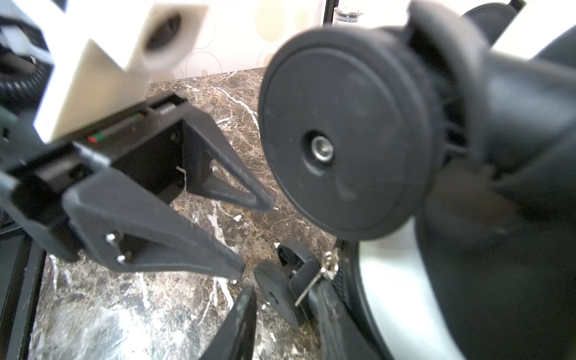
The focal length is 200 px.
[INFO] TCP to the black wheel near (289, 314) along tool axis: 36 mm
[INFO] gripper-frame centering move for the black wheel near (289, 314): 1 mm to the right, 73 mm down
